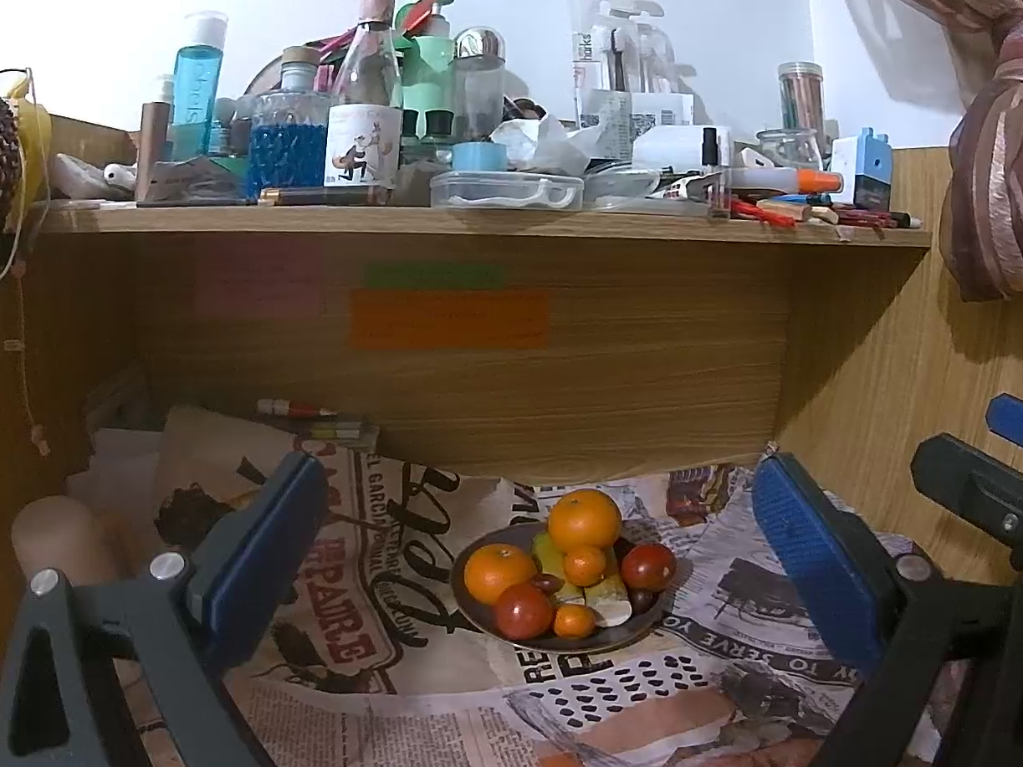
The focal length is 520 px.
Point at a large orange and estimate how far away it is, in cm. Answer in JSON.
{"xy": [585, 519], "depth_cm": 42.1}
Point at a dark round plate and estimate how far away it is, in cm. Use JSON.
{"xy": [566, 647], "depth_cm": 33.9}
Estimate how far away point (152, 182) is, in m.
0.26
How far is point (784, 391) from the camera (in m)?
0.61
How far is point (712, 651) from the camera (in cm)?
34.0
